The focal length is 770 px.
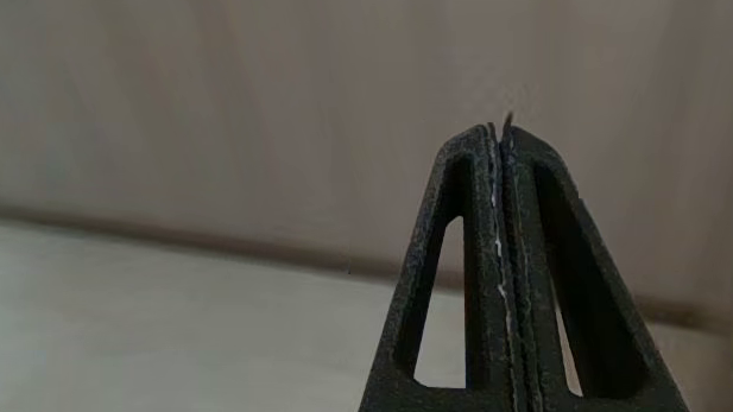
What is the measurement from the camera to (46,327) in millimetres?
1069

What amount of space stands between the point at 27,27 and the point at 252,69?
10.29 inches

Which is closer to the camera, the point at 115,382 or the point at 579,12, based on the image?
the point at 579,12

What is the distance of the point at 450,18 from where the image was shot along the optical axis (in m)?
0.712

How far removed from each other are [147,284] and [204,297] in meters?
0.086

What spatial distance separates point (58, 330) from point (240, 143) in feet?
1.249

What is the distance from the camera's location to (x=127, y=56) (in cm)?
86.1

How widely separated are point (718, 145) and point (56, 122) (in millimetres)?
770

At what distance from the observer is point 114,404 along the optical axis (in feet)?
3.204

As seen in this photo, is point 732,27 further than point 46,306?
No

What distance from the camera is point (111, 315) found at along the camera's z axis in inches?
41.61

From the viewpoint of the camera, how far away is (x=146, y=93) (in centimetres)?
89.8

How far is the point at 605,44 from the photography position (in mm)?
686

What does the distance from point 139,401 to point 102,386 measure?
59 millimetres

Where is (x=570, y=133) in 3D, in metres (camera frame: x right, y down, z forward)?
(0.211, -0.074, 0.776)

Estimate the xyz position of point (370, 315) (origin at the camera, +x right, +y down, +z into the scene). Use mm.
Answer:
(7, 143, 1022)

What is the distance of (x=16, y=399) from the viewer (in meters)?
1.013

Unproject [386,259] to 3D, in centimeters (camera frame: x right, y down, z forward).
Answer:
(2.9, 7.0, 101.9)

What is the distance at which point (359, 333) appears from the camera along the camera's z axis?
0.995m

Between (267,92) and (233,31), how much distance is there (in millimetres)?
79

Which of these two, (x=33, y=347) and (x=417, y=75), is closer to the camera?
(x=417, y=75)
